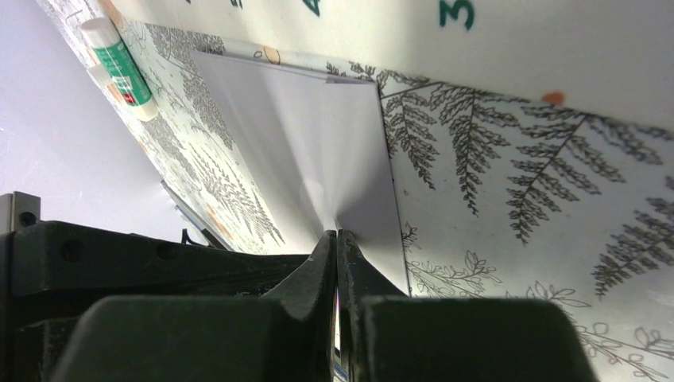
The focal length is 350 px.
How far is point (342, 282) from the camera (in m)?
0.091
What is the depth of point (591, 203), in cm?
6.2
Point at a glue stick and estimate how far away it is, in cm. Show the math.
Location: (120, 67)
Edge pixels: (110, 75), (133, 61)
Span in the image = √((133 - 110)² + (75 - 61)²) = 27 px
Physical span ≈ 1.9 cm
Distance from the camera = focal length × physical span / span in the image = 350 × 1.9 / 27 = 24.6 cm
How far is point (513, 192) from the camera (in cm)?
7.3
